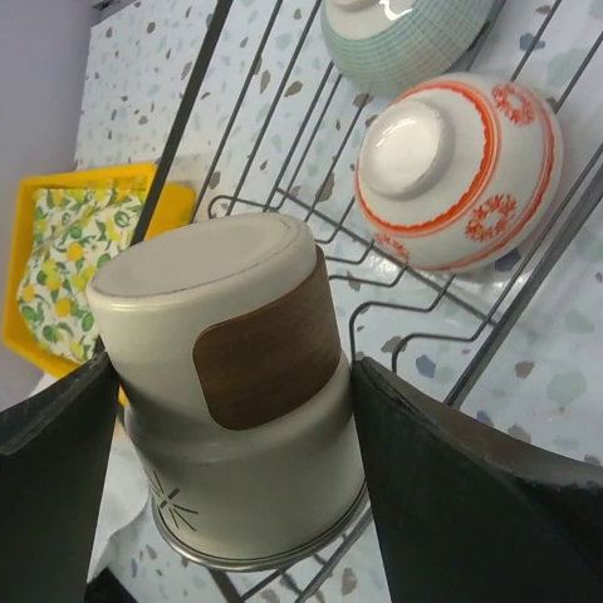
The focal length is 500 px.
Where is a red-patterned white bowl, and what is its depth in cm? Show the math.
Position in the image: (460, 166)
Edge pixels: (442, 271), (474, 74)
Size in the image = √((474 − 442)² + (271 − 74)²) = 200 px
Actual size ≈ 10.1 cm
Depth = focal length × actual size / size in the image = 500 × 10.1 / 200 = 25.2 cm
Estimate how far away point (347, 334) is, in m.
0.364
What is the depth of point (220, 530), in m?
0.132
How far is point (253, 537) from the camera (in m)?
0.131
